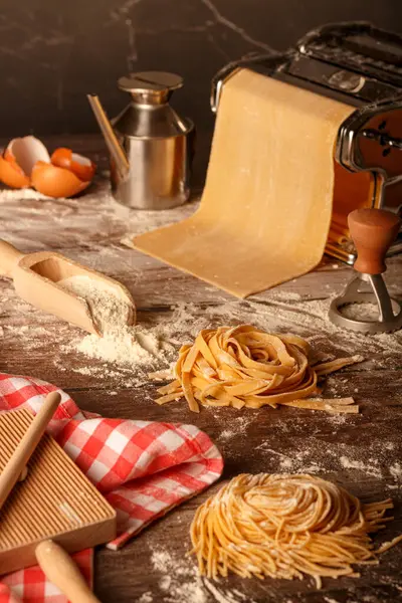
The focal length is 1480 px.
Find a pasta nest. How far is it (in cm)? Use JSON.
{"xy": [285, 528], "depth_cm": 90.9}
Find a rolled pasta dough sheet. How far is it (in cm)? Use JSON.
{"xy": [259, 190], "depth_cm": 129.6}
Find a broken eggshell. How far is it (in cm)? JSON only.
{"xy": [56, 181], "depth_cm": 135.6}
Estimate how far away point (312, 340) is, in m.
1.144
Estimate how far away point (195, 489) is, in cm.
96.0
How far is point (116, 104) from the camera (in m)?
1.585
